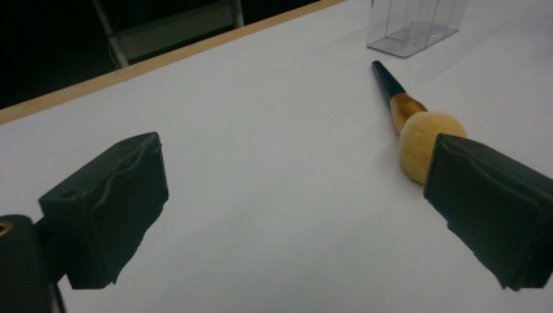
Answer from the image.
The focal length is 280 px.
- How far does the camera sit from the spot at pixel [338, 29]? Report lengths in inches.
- 16.9 inches
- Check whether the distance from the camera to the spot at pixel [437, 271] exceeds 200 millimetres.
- No
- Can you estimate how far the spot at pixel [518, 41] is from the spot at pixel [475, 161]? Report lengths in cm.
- 40.5 centimetres
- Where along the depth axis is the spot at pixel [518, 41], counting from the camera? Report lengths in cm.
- 35.2 centimetres
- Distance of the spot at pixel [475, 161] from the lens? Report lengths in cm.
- 7.2 centimetres
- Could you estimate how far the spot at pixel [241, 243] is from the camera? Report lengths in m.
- 0.178 metres
